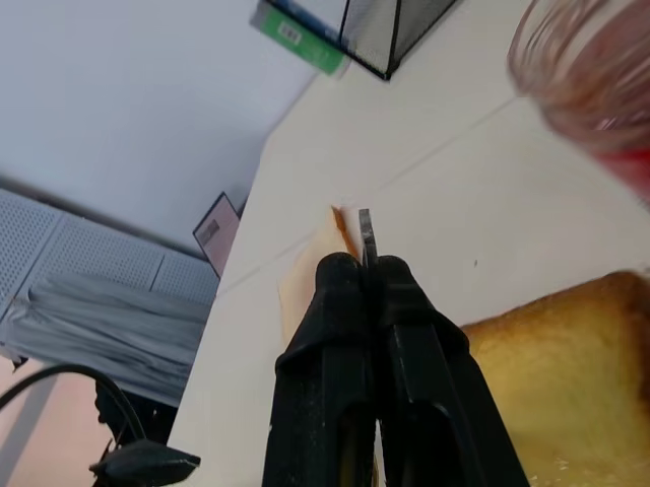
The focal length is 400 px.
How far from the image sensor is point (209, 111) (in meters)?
0.818

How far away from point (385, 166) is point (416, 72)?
0.098 metres

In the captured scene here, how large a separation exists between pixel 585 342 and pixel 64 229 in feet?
4.966

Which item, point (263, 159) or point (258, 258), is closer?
point (258, 258)

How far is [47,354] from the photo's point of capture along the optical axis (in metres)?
1.195

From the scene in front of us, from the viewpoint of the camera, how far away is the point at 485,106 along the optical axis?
9.97 inches

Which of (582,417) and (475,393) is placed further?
(582,417)

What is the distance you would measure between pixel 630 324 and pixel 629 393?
0.81 inches

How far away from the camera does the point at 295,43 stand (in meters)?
0.527

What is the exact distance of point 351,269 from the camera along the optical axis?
86 mm

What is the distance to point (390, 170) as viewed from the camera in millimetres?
332

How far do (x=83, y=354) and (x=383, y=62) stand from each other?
1.247 meters

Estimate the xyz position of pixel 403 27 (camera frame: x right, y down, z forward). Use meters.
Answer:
(0.089, -0.235, 0.428)

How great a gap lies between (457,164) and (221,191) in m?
0.899

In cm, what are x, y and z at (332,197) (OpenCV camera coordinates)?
(1.2, -5.1, 42.1)

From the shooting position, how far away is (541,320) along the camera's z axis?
0.481 ft

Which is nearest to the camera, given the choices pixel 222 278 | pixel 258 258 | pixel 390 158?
pixel 390 158

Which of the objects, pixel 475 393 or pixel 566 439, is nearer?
pixel 475 393

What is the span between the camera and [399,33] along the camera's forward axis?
431 mm

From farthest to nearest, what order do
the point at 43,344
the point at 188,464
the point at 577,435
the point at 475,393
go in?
1. the point at 43,344
2. the point at 188,464
3. the point at 577,435
4. the point at 475,393

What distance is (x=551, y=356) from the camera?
138 millimetres

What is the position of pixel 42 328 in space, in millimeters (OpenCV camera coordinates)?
(-842, 247, 1202)

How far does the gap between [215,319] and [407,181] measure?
443 mm
